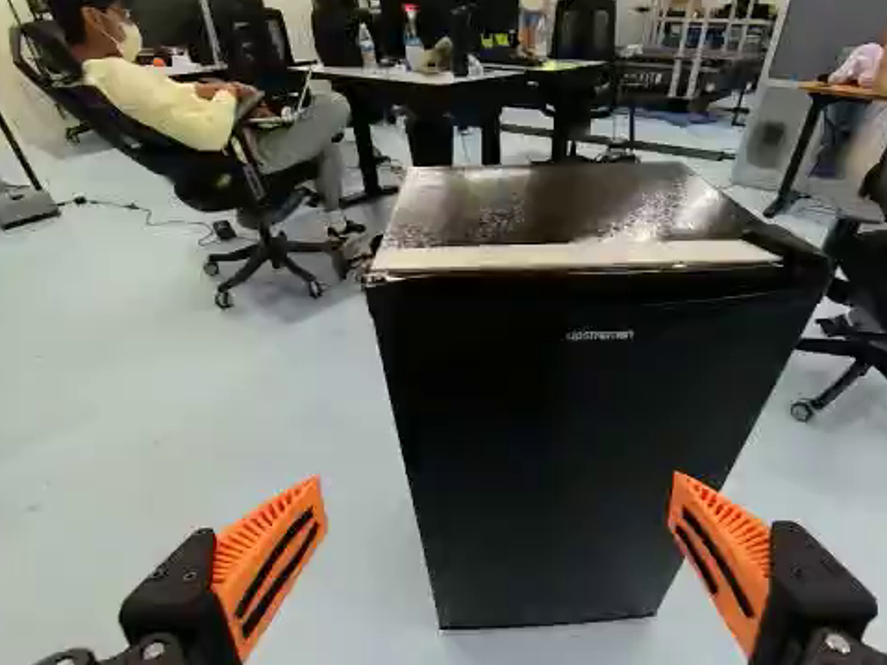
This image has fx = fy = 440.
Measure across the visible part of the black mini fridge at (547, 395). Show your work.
Physical span ≈ 45.1 cm
Endpoints: (391, 400), (768, 389)
Span in pixels = sqrt((768 - 391)^2 + (400 - 389)^2) = 377 px
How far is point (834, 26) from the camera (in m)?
2.533
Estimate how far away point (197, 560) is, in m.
0.126
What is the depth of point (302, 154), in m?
1.740
